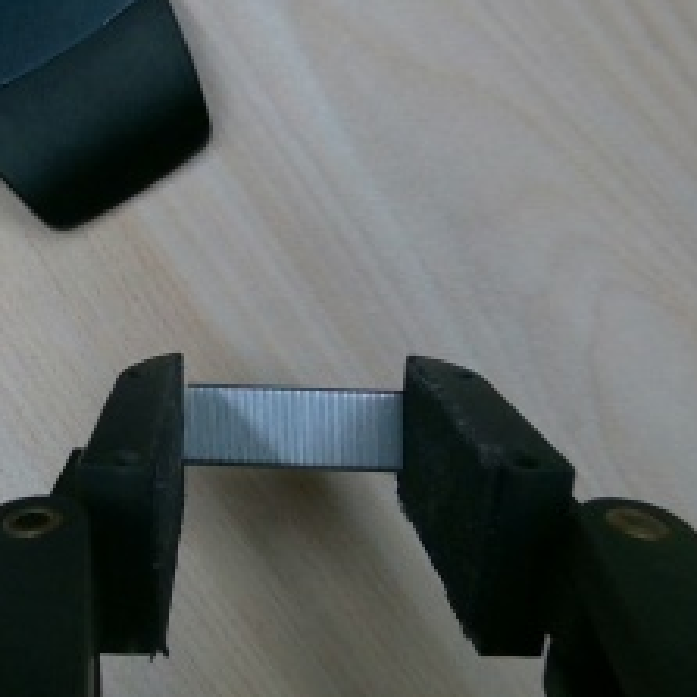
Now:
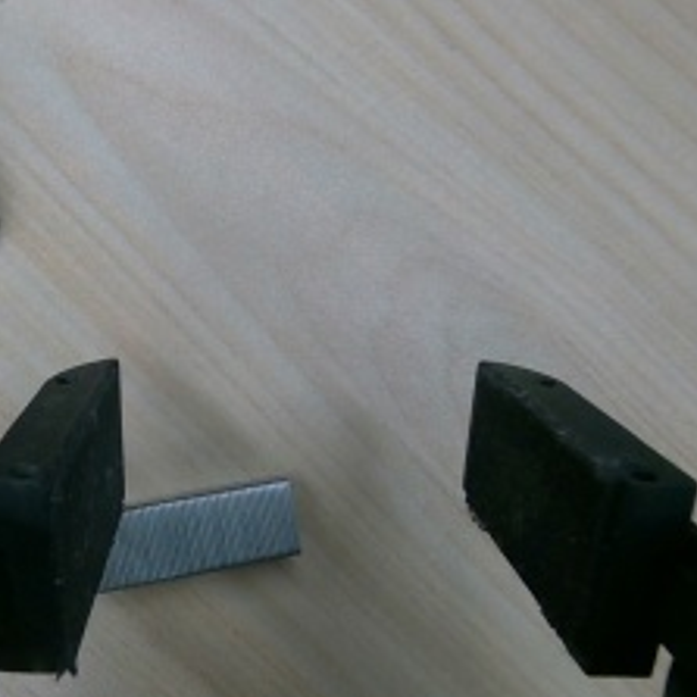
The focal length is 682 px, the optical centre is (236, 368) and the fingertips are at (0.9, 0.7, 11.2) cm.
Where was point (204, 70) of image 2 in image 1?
[417, 31]
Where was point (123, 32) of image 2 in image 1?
out of view
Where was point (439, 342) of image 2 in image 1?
[587, 318]
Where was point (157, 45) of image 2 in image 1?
[379, 3]
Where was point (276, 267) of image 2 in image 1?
[449, 220]
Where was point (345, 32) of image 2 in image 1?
[555, 17]
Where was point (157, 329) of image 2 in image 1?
[331, 255]
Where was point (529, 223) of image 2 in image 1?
out of view
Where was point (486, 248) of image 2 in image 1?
[650, 240]
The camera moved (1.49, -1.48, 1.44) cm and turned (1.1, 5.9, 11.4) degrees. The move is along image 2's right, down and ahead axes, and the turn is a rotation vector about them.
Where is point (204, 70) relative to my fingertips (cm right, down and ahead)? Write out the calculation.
In image 1: (417, 31)
Lens distortion: small
With the camera's turn undone = (417, 31) rotated by (-1.1, -5.9, -11.4) degrees = (276, 31)
Disparity in x = 276 − 204 = 72 px
Pixels from centre = 276 − 236 = 40 px
Depth = (focal length × move right − pixels from centre × move ahead) / disparity = (682 × 1.49 − 40 × 1.44) / 72 = (1016.18 − 57.6) / 72 = 958.58 / 72 = 13.3 cm
Right of the camera = (x − centre x) × depth / focal length = (204 − 236) × 13.3 / 682 = -0.6 cm
Down from the camera = (y − centre y) × depth / focal length = (70 − 368) × 13.3 / 682 = -5.8 cm
From the fingertips = (right, down, depth) − fingertips = (-0.6, -5.8, 13.3) − (0.9, 0.7, 11.2) = (-1.5, -6.5, 2.1) cm
Would the fingertips close on that exact spot? no
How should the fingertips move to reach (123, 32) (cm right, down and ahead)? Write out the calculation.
In image 1: out of view, so can't triangulate
Depth ≈ 13.0 cm
Right of the camera = (x − centre x) × depth / focal length = (123 − 236) × 13.0 / 682 = -2.2 cm
Down from the camera = (y − centre y) × depth / focal length = (32 − 368) × 13.0 / 682 = -6.4 cm
From the fingertips = (right, down, depth) − fingertips = (-2.2, -6.4, 13.0) − (0.9, 0.7, 11.2) = (-3.1, -7.1, 1.8) cm
Would the fingertips close on that exact spot? no
